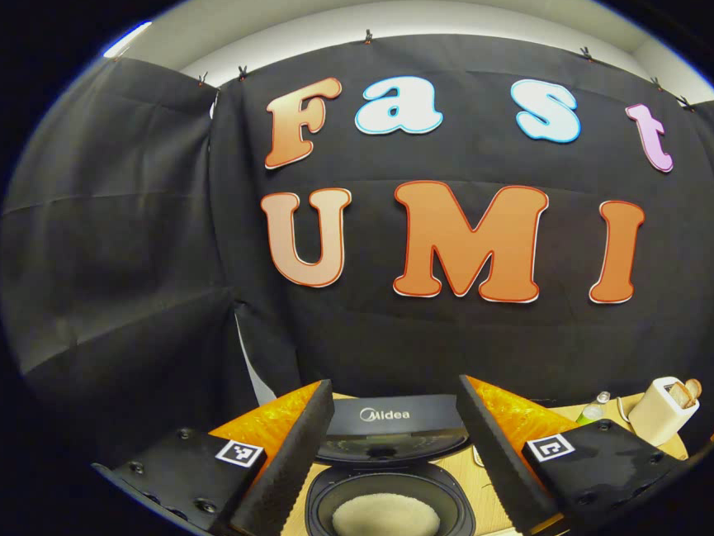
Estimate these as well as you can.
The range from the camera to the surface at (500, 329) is 558 mm.
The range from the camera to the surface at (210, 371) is 806 mm.
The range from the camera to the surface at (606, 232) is 414 mm.
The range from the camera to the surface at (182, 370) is 682 mm.
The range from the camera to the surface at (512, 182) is 498 mm.
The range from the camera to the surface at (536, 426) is 70 mm.
